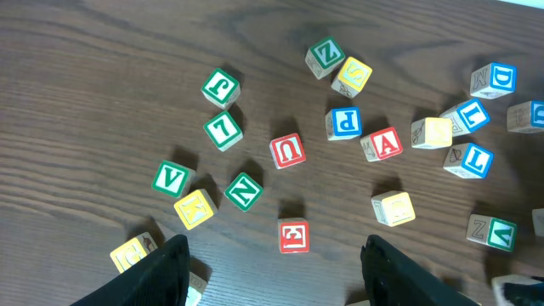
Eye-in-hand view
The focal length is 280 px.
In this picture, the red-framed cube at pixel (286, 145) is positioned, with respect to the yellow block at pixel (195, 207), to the right.
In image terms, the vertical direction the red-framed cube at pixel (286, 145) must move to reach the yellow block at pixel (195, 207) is down.
